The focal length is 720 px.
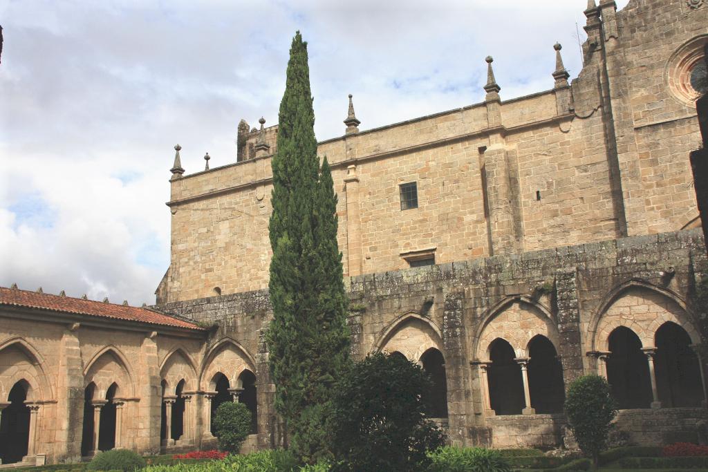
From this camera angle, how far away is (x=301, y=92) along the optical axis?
18922mm

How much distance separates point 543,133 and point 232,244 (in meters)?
13.1

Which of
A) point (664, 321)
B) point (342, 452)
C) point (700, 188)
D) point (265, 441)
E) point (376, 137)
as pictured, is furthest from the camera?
point (376, 137)

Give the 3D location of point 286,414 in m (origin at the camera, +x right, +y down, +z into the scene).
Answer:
(-1.53, 4.05, 16.36)

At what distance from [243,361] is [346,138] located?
9.83 metres

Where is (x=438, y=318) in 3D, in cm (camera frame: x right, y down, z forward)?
(223, 220, 1916)

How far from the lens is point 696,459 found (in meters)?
13.0

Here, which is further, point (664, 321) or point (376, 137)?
point (376, 137)

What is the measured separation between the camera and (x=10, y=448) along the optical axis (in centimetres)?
2169

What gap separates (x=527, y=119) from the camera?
2417cm

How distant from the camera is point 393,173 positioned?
26.5 meters

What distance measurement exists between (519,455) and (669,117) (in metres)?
11.8

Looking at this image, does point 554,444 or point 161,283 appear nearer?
point 554,444

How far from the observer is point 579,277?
17297 millimetres

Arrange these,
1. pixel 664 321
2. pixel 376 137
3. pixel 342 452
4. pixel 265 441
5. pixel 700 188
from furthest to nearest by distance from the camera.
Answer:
pixel 376 137 → pixel 265 441 → pixel 664 321 → pixel 342 452 → pixel 700 188

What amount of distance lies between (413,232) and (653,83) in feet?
30.1

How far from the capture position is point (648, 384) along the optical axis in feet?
63.4

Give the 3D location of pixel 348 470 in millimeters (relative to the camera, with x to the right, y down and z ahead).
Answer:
(-81, 3239, 9969)

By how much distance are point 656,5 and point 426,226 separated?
33.2 ft

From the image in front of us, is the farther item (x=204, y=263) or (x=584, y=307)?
(x=204, y=263)

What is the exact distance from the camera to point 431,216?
25484 millimetres

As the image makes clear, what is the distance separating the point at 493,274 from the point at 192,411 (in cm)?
1059

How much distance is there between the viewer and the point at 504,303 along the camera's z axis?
18.3 meters
